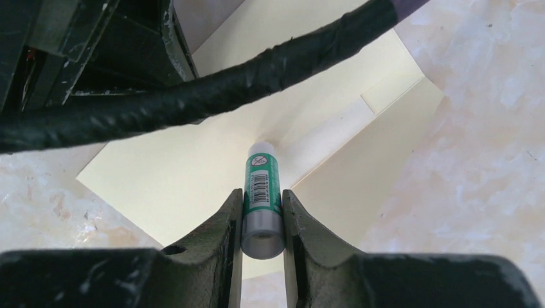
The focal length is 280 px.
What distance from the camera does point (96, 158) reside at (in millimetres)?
188

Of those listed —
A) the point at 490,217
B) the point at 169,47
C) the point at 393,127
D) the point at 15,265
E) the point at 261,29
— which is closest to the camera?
the point at 15,265

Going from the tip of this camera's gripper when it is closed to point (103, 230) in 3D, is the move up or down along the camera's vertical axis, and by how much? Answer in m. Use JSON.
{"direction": "down", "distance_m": 0.035}

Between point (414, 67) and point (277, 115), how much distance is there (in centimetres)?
9.4

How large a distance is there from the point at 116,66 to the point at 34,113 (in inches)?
2.79

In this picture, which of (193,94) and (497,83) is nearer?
(193,94)

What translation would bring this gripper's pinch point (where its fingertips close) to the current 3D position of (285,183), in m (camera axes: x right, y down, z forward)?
(0.013, -0.001, 0.052)

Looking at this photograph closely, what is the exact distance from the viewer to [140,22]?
0.301ft

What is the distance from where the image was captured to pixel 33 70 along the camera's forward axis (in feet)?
0.293

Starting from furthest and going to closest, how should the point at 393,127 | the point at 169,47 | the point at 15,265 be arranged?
the point at 393,127 → the point at 169,47 → the point at 15,265

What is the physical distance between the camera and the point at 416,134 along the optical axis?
0.640 ft

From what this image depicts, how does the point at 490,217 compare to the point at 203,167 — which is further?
the point at 490,217

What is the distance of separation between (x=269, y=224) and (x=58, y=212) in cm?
17.6

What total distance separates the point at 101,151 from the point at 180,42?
10.7cm

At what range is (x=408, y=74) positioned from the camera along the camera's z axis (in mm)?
181

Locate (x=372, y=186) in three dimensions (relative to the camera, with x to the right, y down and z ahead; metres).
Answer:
(0.074, 0.023, 0.206)

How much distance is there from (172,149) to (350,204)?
5.30 inches

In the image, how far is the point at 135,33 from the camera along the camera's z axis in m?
0.098

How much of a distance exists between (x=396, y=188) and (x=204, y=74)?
159 millimetres

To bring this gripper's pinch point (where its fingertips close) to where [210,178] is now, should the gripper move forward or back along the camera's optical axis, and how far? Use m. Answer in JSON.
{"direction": "forward", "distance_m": 0.048}

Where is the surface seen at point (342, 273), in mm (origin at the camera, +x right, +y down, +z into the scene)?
(11, 18, 42)

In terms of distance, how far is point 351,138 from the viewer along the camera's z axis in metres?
0.193

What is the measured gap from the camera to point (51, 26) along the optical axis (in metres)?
0.068

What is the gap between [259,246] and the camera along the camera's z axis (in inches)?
4.62

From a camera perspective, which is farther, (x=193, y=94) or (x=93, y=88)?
(x=93, y=88)

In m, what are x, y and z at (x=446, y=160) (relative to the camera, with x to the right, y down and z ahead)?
(0.128, 0.004, 0.203)

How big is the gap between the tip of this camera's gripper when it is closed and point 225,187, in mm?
58
